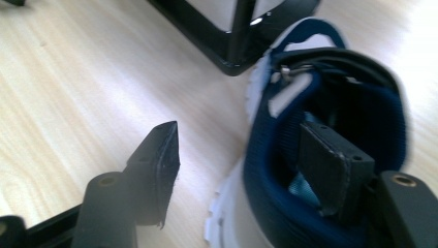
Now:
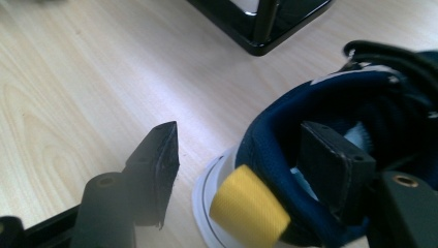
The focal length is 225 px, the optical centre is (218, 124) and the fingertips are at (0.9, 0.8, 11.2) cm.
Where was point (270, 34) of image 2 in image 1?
[244, 54]
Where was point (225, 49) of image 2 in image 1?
[200, 67]
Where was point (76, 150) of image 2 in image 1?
[32, 176]
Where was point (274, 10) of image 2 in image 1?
[248, 29]
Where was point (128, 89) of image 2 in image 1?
[94, 108]
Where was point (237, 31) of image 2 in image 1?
[212, 50]
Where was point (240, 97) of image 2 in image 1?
[212, 119]
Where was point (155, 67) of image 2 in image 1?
[125, 85]
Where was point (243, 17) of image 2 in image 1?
[219, 35]
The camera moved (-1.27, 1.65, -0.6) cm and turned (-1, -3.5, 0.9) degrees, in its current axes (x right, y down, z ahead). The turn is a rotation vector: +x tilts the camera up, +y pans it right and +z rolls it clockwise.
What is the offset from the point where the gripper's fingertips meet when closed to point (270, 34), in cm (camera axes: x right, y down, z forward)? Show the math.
Match in image 1: (244, 54)
Lens distortion: small
Corrected for the turn = (244, 54) rotated by (1, 3.5, -0.9) degrees = (257, 49)
Shift in y = 49 - 34 = 15 px
Pixels from centre = 49 - 124 = -75 px
Depth = (focal length * move down - pixels from centre * move ahead) / shift = (225 * 1.65 - (-75) * (-0.6)) / 15 = (371.25 - 45) / 15 = 326.25 / 15 = 21.8 cm
Right of the camera = (x - centre x) * depth / focal length = (270 - 218) * 21.8 / 225 = 5.0 cm
Down from the camera = (y - centre y) * depth / focal length = (34 - 124) * 21.8 / 225 = -8.7 cm
Offset = (right, down, depth) - fingertips = (5.0, -8.7, 21.8) - (0.9, 0.8, 11.2) = (4.1, -9.5, 10.6) cm
Would closing now pinch that exact spot? no
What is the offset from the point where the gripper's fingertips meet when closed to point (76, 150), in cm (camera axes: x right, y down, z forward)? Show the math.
Match in image 1: (32, 176)
Lens distortion: small
Corrected for the turn = (32, 176) rotated by (1, 3.5, -0.9) degrees = (55, 172)
Shift in y = 172 - 150 = 22 px
Pixels from centre = 172 - 124 = 48 px
Depth = (focal length * move down - pixels from centre * move ahead) / shift = (225 * 1.65 - 48 * (-0.6)) / 22 = (371.25 - (-28.8)) / 22 = 400.05 / 22 = 18.2 cm
Right of the camera = (x - centre x) * depth / focal length = (76 - 218) * 18.2 / 225 = -11.5 cm
Down from the camera = (y - centre y) * depth / focal length = (150 - 124) * 18.2 / 225 = 2.1 cm
Offset = (right, down, depth) - fingertips = (-11.5, 2.1, 18.2) - (0.9, 0.8, 11.2) = (-12.4, 1.3, 7.0) cm
Would closing now pinch that exact spot? no
